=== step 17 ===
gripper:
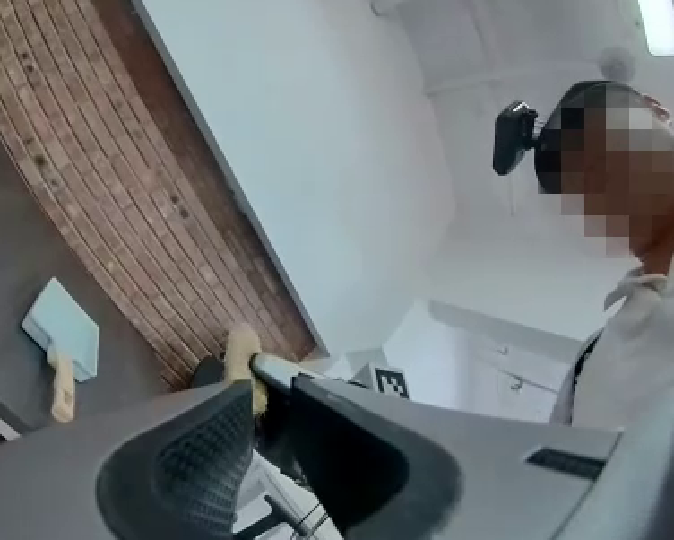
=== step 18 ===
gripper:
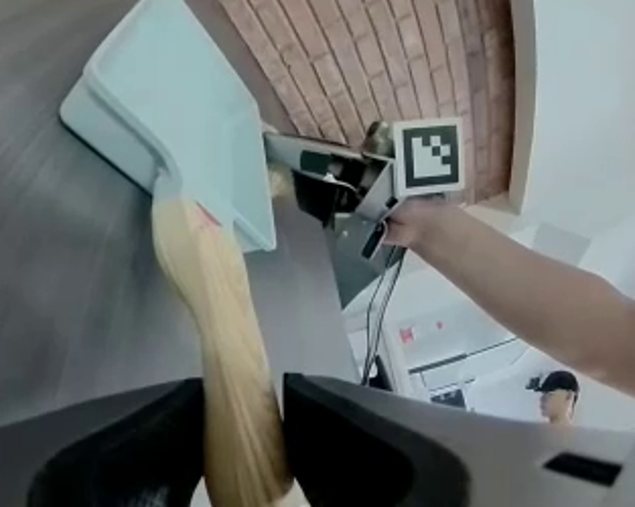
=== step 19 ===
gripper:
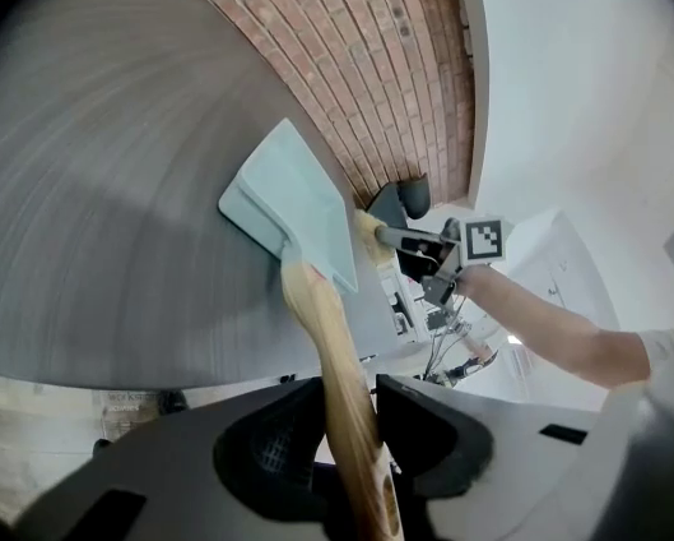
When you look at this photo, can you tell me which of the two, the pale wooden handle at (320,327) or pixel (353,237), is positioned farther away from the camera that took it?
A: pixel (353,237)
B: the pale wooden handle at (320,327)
A
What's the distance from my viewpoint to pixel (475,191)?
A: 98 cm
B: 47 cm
A
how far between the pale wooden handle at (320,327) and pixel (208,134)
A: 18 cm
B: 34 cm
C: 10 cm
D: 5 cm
A
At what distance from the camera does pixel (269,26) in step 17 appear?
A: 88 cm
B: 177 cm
A
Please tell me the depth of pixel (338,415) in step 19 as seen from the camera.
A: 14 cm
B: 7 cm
B
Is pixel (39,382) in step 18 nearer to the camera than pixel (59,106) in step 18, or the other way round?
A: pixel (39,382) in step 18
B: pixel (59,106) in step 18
A
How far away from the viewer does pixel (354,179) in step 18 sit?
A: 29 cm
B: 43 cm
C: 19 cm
A
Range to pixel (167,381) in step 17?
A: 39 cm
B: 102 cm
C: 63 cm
B
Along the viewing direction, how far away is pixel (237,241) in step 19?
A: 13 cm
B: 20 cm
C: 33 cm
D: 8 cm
A
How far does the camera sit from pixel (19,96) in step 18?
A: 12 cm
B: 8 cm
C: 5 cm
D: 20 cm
B
